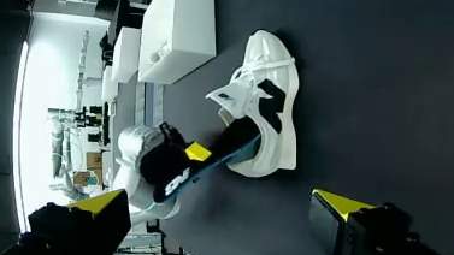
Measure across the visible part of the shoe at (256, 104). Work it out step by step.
Physical size ≈ 14.6 cm
Endpoints: (219, 115), (295, 94)
Apparent size = √((295 − 219)² + (115 − 94)²) = 79 px
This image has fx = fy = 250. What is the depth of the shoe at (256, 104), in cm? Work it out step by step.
Distance = focal length × physical size / apparent size = 250 × 14.6 / 79 = 46.2 cm
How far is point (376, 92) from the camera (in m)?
0.323
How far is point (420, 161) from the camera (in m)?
0.252
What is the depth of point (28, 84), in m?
3.818
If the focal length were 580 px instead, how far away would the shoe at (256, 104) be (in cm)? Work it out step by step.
Distance = focal length × physical size / apparent size = 580 × 14.6 / 79 = 107.2 cm
